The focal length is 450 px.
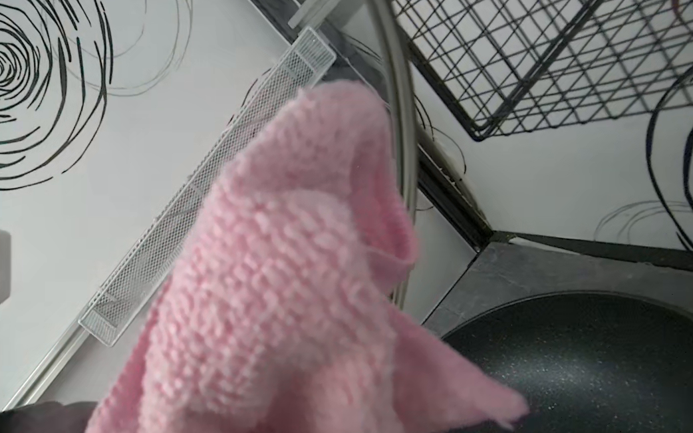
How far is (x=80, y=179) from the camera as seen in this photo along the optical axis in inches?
21.96

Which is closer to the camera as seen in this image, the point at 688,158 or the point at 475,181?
the point at 688,158

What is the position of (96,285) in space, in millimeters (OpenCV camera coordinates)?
(-353, 89, 565)

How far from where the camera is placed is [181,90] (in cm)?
61.0

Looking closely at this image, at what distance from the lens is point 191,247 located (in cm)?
6.9

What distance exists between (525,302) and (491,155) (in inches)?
9.83

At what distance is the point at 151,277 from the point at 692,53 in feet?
1.81

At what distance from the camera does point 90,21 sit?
56.2 cm

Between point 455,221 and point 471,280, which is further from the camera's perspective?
point 455,221

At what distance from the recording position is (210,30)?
0.62m

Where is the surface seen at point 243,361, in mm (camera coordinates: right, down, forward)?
(-16, 21, 65)

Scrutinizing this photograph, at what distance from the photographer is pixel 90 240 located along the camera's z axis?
0.56m

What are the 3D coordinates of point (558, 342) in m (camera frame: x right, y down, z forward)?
(0.192, 0.116, 0.485)

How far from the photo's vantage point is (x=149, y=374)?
0.212 feet

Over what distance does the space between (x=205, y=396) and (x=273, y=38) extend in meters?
0.65

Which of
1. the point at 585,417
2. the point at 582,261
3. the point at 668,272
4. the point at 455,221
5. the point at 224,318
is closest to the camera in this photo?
the point at 224,318

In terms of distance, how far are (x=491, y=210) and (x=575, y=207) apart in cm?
14.1

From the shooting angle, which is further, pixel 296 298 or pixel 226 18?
pixel 226 18

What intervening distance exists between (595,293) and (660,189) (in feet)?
0.50

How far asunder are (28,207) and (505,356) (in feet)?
2.00

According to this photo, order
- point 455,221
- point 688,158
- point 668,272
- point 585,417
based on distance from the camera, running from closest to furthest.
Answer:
point 585,417 < point 688,158 < point 668,272 < point 455,221

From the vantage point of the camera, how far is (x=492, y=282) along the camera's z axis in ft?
2.23

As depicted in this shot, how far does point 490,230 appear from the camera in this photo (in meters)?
0.80
